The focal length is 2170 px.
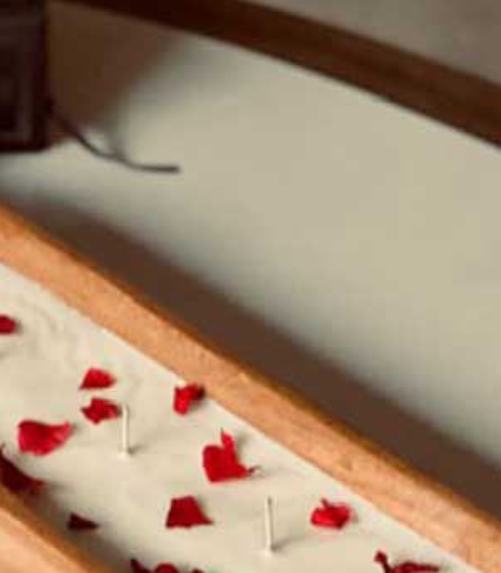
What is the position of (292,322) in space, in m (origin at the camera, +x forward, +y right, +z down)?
(0.92, 0.02, 0.02)

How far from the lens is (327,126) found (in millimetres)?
1052

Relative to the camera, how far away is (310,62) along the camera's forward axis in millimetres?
1102

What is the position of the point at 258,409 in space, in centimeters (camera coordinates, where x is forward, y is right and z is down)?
(79, 0, 5)

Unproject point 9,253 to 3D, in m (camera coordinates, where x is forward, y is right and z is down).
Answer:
(0.88, -0.10, -0.01)

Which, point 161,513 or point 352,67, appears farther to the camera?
point 352,67

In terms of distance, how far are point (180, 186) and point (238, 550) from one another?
11.6 inches

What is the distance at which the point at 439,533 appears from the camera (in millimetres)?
741

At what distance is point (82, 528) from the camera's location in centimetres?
75

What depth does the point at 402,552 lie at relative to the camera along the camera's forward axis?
74cm

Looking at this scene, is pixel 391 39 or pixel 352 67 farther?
pixel 391 39

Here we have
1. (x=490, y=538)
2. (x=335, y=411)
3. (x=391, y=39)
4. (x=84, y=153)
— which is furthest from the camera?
(x=391, y=39)

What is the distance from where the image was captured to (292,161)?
1026mm

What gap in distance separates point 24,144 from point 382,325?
0.67ft

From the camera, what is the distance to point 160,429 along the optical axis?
796 mm

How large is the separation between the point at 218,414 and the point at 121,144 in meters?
0.26

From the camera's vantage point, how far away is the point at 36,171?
1.00m

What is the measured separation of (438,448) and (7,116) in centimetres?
28

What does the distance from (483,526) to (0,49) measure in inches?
14.4

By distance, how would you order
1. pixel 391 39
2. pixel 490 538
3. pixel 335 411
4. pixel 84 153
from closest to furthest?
1. pixel 490 538
2. pixel 335 411
3. pixel 84 153
4. pixel 391 39

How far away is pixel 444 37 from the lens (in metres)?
1.99

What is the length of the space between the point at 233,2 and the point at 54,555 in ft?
1.66

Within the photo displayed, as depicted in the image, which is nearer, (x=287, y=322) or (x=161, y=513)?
(x=161, y=513)
